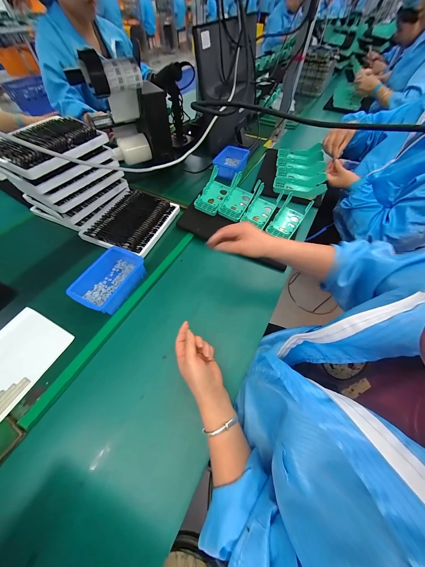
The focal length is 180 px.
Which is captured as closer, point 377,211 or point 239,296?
point 239,296

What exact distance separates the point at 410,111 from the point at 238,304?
90.1 cm

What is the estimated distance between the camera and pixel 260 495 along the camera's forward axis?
0.237m

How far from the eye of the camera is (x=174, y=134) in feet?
2.581

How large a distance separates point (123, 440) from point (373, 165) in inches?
44.25

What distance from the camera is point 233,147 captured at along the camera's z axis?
0.699 metres

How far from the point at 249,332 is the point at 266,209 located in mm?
401

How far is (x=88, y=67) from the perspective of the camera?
0.404 meters

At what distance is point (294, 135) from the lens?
991 mm

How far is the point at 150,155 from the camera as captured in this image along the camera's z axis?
645mm

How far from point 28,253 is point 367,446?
776mm

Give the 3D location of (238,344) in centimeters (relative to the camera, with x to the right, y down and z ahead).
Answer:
(7.6, 17.7, 52.5)

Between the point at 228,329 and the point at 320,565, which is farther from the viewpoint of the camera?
the point at 228,329

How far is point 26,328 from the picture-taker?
1.286 feet

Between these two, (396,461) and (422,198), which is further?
(422,198)

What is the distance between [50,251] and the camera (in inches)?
20.39

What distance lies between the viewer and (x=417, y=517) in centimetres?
11.0

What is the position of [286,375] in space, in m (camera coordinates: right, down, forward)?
(0.087, 0.109, 0.213)

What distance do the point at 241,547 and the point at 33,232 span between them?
31.70 inches

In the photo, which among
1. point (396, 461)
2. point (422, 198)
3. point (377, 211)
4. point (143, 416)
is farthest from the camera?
point (377, 211)

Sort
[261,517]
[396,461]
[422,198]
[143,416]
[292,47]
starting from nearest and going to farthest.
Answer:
[396,461] → [261,517] → [143,416] → [422,198] → [292,47]

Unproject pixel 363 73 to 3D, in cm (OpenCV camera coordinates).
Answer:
(87.4, -121.4, 104.8)

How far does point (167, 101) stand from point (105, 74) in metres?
0.339
